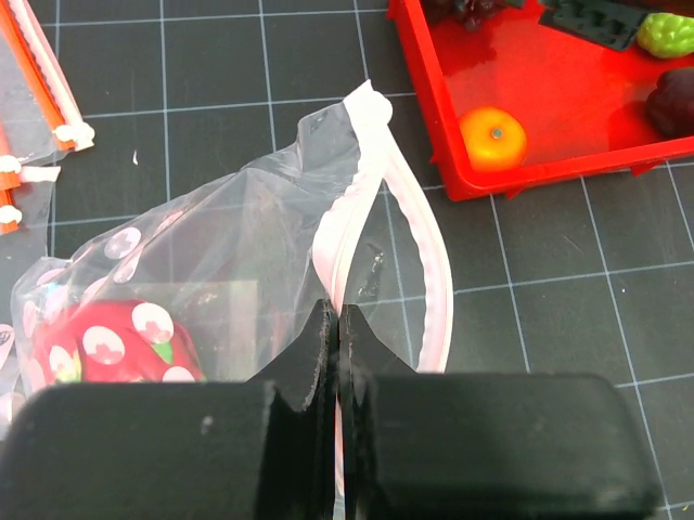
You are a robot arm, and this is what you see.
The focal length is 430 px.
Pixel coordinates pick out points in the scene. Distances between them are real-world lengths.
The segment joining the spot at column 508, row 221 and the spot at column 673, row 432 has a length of 25cm.
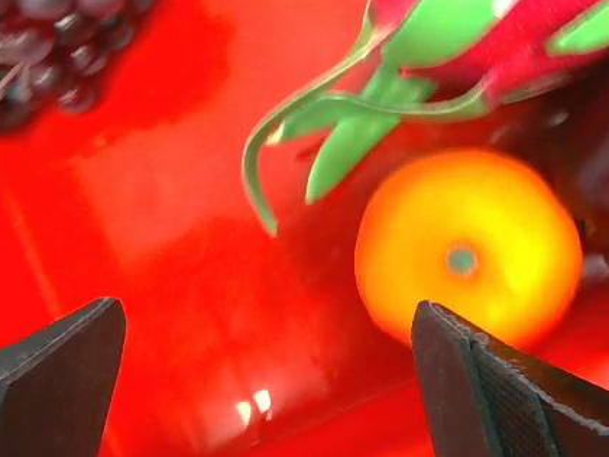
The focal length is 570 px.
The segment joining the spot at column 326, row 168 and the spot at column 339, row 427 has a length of 10cm.
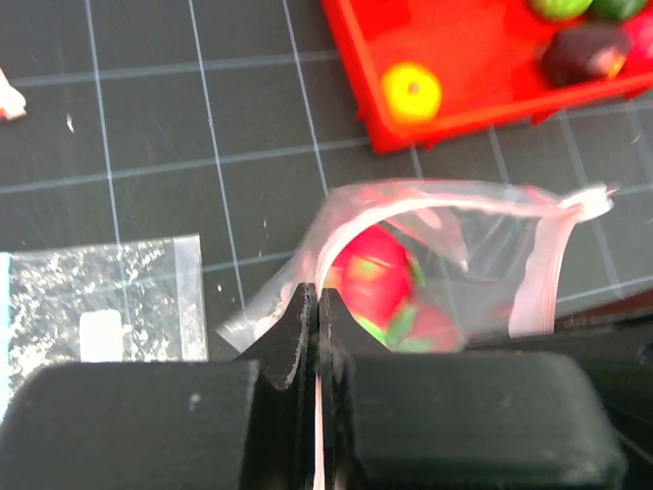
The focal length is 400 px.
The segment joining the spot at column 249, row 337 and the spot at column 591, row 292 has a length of 39cm.
